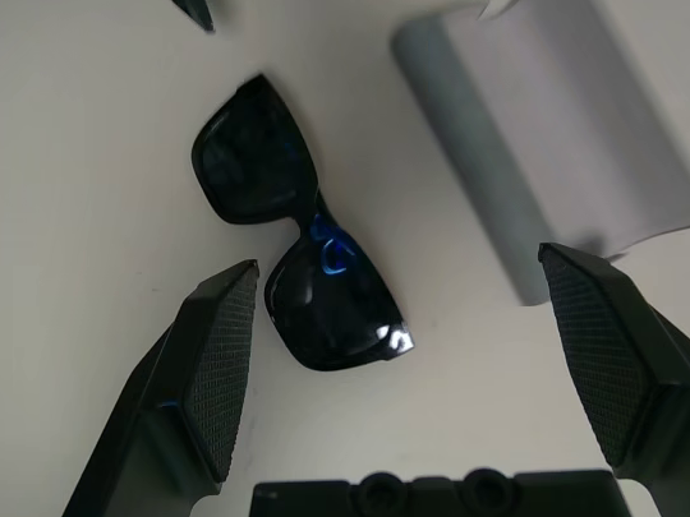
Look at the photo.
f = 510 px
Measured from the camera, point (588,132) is 27.6 cm away.
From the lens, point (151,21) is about 24.3 cm away.
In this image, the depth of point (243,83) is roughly 24.6 cm.
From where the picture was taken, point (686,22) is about 28.9 cm away.
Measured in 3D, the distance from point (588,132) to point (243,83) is 19.0 cm.
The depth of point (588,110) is 27.5 cm.
